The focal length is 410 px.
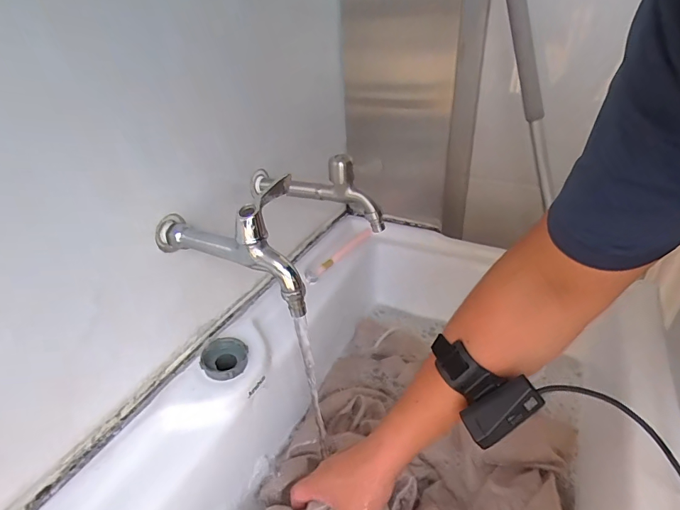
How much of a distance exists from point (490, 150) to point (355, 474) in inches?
27.86

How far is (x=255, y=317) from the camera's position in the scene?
549mm

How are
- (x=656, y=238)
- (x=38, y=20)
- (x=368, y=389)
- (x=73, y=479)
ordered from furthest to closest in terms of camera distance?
(x=368, y=389)
(x=73, y=479)
(x=656, y=238)
(x=38, y=20)

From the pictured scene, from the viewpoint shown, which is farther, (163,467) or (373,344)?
(373,344)

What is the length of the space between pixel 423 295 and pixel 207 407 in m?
0.485

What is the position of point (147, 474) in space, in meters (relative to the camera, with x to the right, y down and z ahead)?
(-0.186, 0.213, 0.395)

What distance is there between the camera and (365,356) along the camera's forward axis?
2.267 feet

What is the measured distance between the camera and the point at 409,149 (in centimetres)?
109.3

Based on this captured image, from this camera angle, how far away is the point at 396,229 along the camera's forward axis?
29.79 inches

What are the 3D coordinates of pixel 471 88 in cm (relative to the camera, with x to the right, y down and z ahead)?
(26.0, -32.9, 80.7)

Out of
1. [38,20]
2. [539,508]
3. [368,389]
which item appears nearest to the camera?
[38,20]

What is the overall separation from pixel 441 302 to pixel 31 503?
663 mm

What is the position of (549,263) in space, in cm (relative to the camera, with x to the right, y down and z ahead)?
(18.6, 0.7, 36.3)

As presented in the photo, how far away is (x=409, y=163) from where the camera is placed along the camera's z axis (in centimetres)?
110.5

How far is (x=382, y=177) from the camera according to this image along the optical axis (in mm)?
1094

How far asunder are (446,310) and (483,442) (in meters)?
0.461

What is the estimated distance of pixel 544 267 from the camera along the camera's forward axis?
1.197 feet

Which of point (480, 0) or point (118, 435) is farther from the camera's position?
point (480, 0)

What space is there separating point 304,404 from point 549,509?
325mm

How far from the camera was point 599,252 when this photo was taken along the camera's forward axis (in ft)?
1.013

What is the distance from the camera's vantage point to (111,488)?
37.8cm

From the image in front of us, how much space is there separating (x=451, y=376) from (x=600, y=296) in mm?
152

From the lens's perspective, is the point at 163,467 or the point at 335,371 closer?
the point at 163,467
